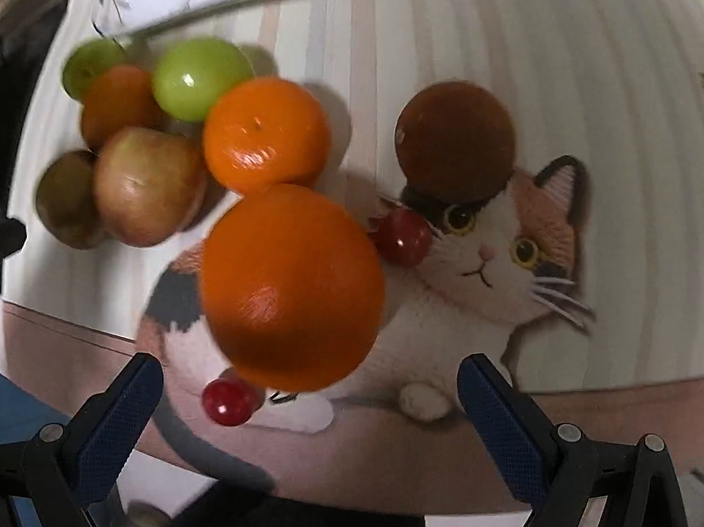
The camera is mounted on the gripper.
Q1. Nudge the small red tomato seen at 402,239 a little leftward in the picture: are the big orange seen at 290,275 and the small red tomato seen at 402,239 then closer together or further apart?
A1. closer together

Q2. With a dark bar growing down from the image's top, would the big orange seen at 290,275 stay uncovered longer than the dark brown fruit seen at 454,132?
A2. yes

Q3. After mirroring the image left-to-right, would the dark brown fruit seen at 454,132 sit to the right or left of the big orange seen at 290,275?
A3. left

